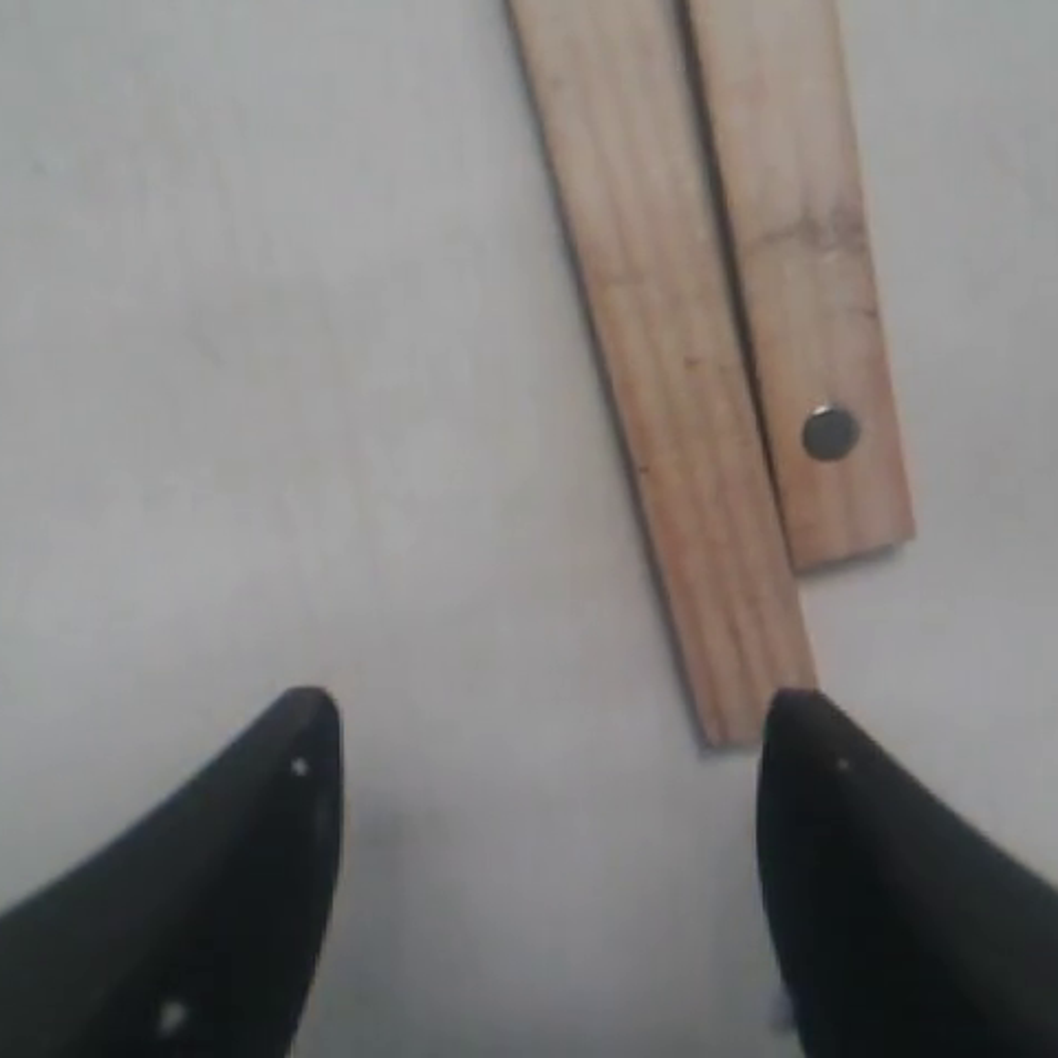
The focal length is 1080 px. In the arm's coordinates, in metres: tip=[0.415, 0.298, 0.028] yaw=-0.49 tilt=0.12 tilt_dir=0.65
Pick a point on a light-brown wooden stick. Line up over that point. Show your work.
Light-brown wooden stick: at (607, 76)
Spot straight below the gripper: (543, 648)
Gap right in the picture ≈ 0.006 m
Gap up in the picture ≈ 0.077 m
Picture right, in the arm's axes = (cos(yaw), sin(yaw)) = (cos(-0.49), sin(-0.49)) = (0.882, -0.471)
Picture up, in the arm's axes = (-sin(yaw), cos(yaw)) = (0.471, 0.882)
Move = gap right × picture right + gap up × picture up = 0.006 × (0.882, -0.471) + 0.077 × (0.471, 0.882) = (0.042, 0.065) m
Target = tip + move = (0.415, 0.298) + (0.042, 0.065) = (0.457, 0.363) m
Length of the move = √(0.042² + 0.065²) = 0.077 m
Lined up before moving (within 0.02 m)? 0.077 ≥ 0.02, so no
